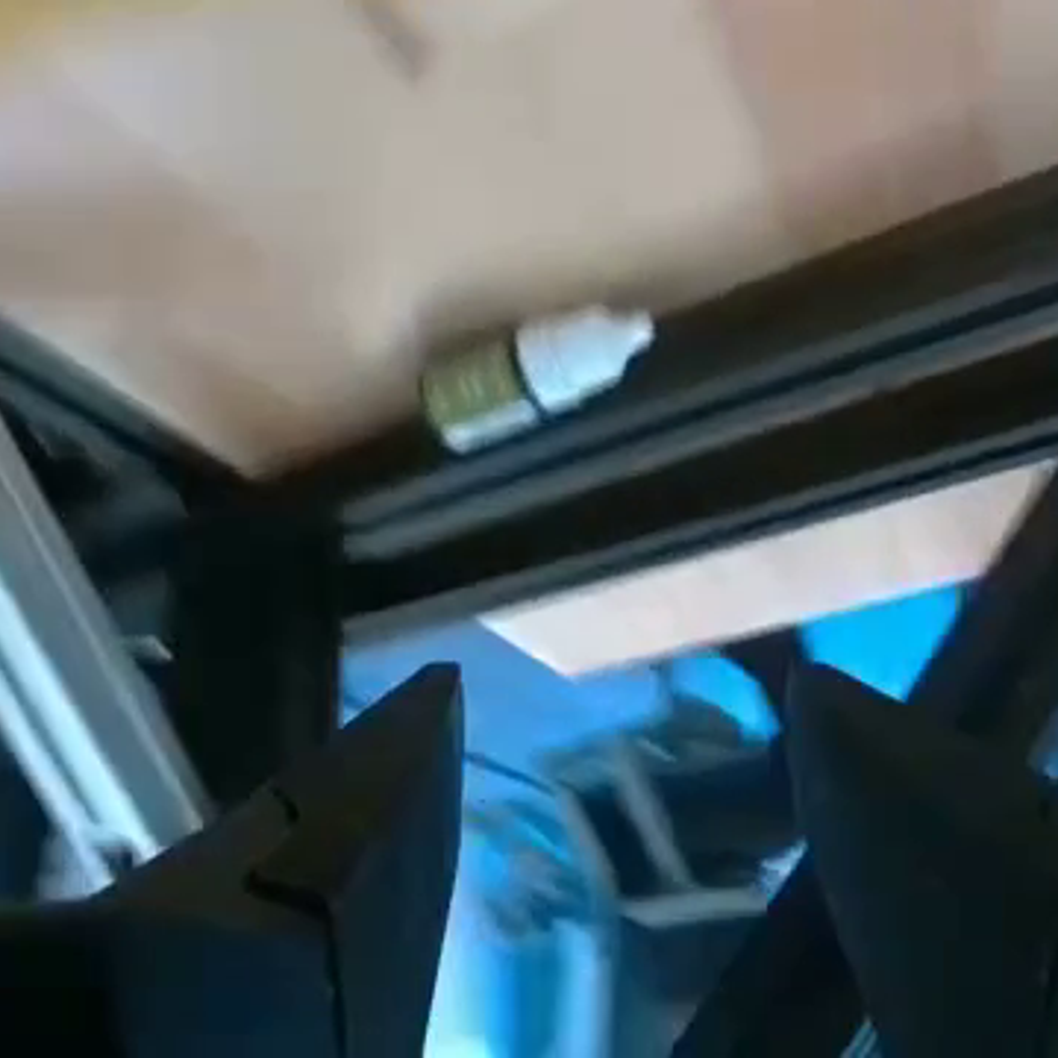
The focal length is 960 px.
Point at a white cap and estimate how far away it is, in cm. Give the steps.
Location: (580, 348)
Opposite edges: (524, 372), (650, 340)
Apparent size = √((650 − 524)² + (372 − 340)²) = 130 px
True size ≈ 2.7 cm
Distance from the camera = focal length × true size ÷ apparent size = 960 × 2.7 ÷ 130 = 19.9 cm
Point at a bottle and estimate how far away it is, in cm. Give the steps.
Location: (515, 380)
Opposite edges: (427, 418), (652, 324)
Apparent size = √((652 − 427)² + (418 − 324)²) = 244 px
True size ≈ 5.0 cm
Distance from the camera = focal length × true size ÷ apparent size = 960 × 5.0 ÷ 244 = 19.7 cm
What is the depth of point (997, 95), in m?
0.156
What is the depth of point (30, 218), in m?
0.165
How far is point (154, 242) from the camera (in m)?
0.173
